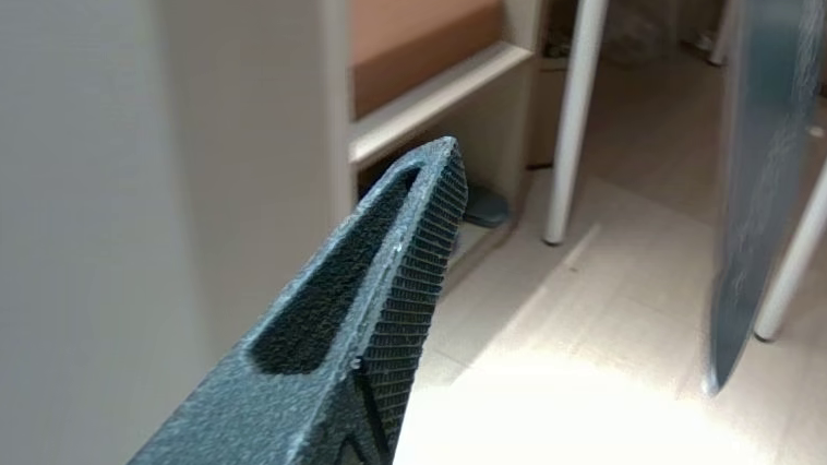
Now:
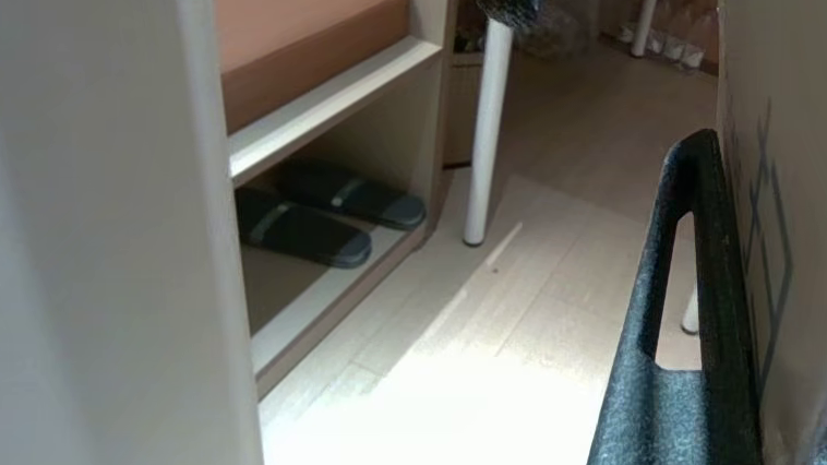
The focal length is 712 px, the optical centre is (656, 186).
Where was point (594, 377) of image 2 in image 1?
[667, 379]
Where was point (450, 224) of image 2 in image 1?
[531, 223]
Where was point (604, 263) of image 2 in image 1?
[680, 267]
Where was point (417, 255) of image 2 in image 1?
[499, 252]
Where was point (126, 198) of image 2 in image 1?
[266, 182]
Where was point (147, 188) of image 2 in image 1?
[283, 174]
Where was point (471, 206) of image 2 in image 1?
[553, 206]
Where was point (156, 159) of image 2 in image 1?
[292, 148]
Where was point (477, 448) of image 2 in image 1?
[552, 440]
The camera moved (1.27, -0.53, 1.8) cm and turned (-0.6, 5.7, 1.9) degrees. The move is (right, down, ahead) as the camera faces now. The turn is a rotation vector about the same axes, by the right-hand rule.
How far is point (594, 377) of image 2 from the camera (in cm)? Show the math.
Same point in image 1: (667, 379)
Lens distortion: small
Corrected for the turn = (667, 379) rotated by (0.6, -5.7, -1.9) degrees = (602, 372)
Parallax in x = 602 − 594 = 8 px, too small to triangulate
Depth by eye ≈ 125.8 cm
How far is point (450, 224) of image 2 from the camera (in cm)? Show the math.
Same point in image 1: (531, 223)
Lens distortion: small
Corrected for the turn = (531, 223) rotated by (0.6, -5.7, -1.9) degrees = (458, 222)
Parallax in x = 458 − 450 = 8 px, too small to triangulate
Depth by eye ≈ 146.2 cm
